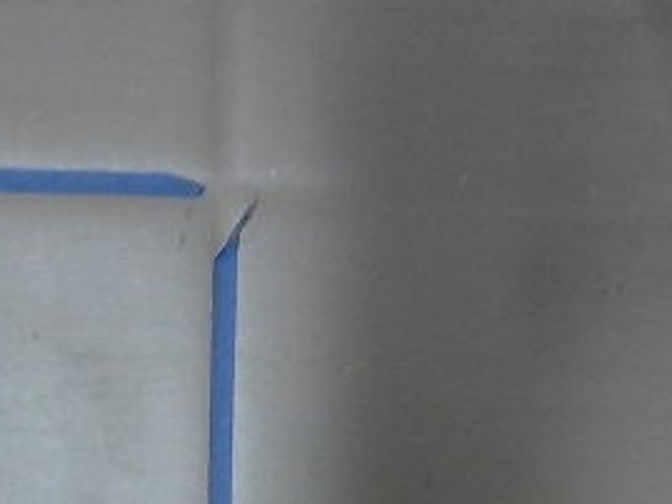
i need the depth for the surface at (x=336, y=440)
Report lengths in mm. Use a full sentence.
The image puts the surface at (x=336, y=440) at a depth of 481 mm.
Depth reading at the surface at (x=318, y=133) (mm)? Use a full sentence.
From the lens, the surface at (x=318, y=133) is about 475 mm away.
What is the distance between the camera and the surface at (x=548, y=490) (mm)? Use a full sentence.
The distance between the camera and the surface at (x=548, y=490) comes out to 482 mm.
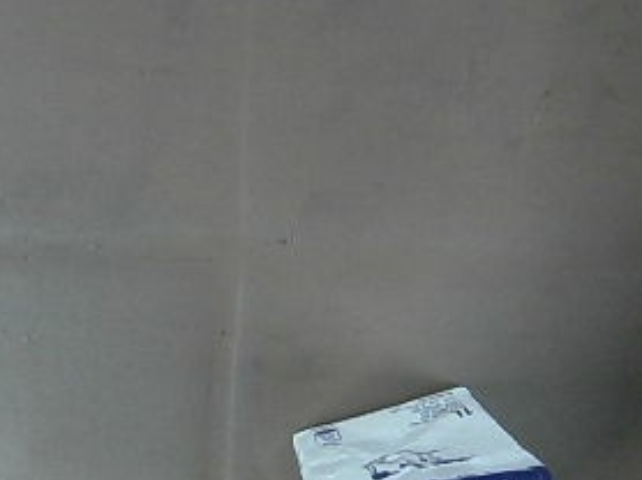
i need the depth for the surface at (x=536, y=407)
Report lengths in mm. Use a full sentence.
The image puts the surface at (x=536, y=407) at a depth of 458 mm.
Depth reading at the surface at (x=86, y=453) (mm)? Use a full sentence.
From the lens, the surface at (x=86, y=453) is about 434 mm away.
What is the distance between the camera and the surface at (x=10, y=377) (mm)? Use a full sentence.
The distance between the camera and the surface at (x=10, y=377) comes out to 427 mm.
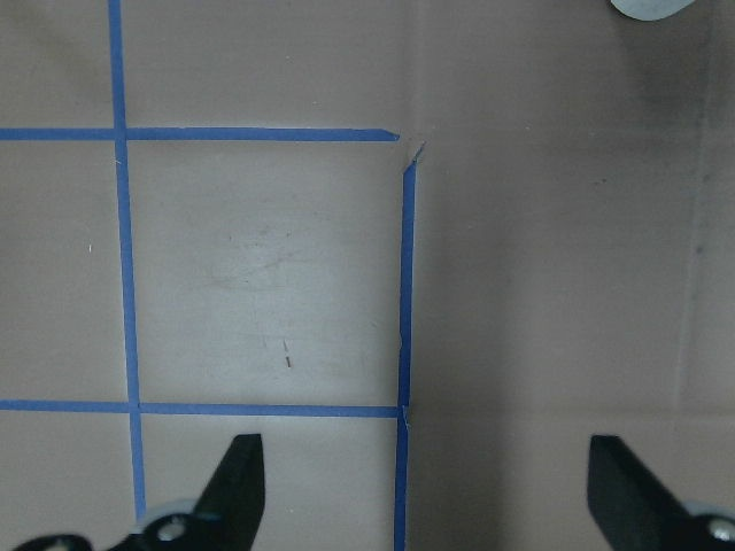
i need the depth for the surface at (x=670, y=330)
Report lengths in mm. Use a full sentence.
The image puts the surface at (x=670, y=330) at a depth of 456 mm.
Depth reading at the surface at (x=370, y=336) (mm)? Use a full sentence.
From the lens, the surface at (x=370, y=336) is about 461 mm away.
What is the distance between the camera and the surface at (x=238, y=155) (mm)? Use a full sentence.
The distance between the camera and the surface at (x=238, y=155) comes out to 443 mm.
